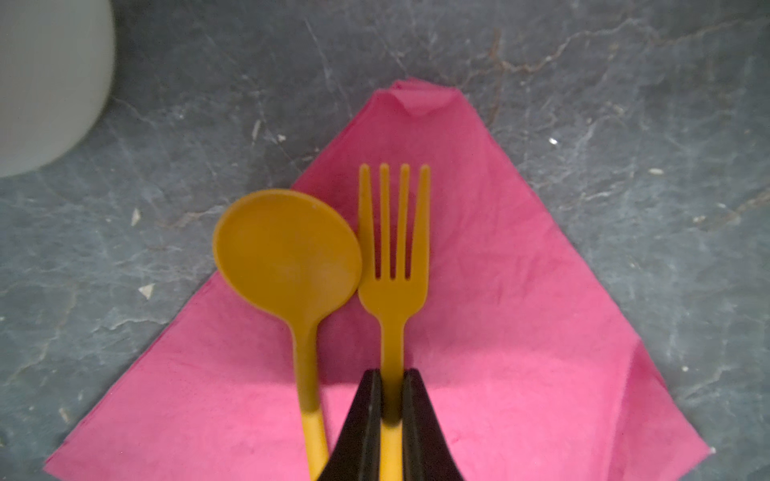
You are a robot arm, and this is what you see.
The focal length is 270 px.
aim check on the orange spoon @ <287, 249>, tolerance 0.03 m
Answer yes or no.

No.

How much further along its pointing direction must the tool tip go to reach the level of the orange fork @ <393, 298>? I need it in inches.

0.3 in.

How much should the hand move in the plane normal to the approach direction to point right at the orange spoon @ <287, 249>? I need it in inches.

Left 1.1 in; up 1.9 in.

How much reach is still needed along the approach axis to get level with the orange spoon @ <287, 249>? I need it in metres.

0.007 m.

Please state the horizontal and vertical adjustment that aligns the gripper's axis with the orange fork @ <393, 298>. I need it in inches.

Right 0.1 in; up 1.2 in.

